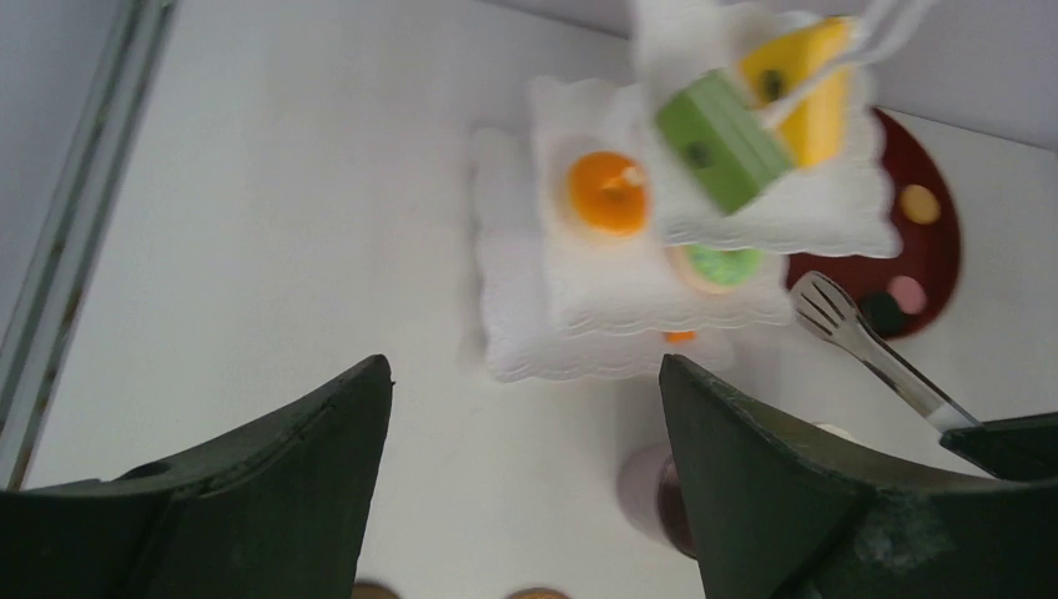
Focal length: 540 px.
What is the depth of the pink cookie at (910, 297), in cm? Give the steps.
Actual size ≈ 4.8 cm
Opposite edges: (896, 277), (921, 312)
Size in pixels = √((921 − 896)² + (312 − 277)²) = 43 px
Distance from the camera = focal length × actual size ÷ size in pixels = 540 × 4.8 ÷ 43 = 60.3 cm
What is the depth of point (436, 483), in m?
0.452
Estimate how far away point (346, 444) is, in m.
0.112
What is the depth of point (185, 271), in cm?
44.4
